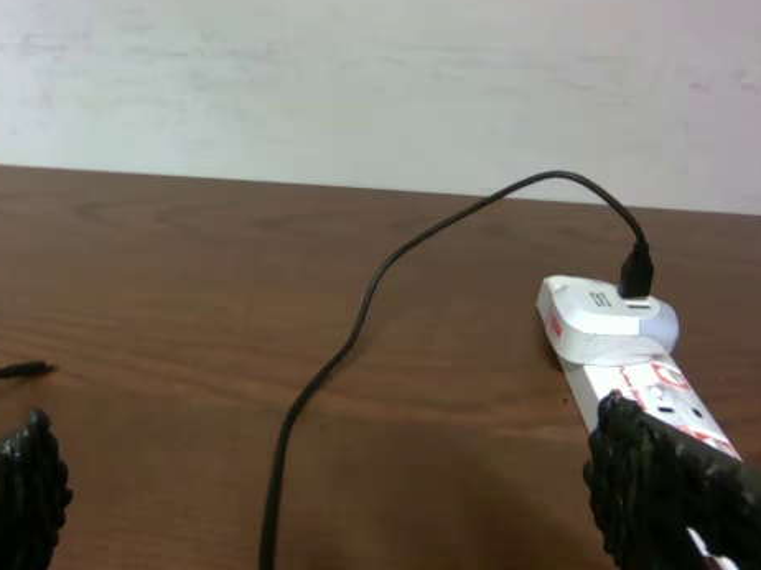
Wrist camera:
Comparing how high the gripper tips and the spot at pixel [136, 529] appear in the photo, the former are higher.
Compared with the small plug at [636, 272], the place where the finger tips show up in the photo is lower.
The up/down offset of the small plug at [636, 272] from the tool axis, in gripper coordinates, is 66 mm down.
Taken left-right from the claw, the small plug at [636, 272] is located 198 mm to the right.
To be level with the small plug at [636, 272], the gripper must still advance 228 mm.
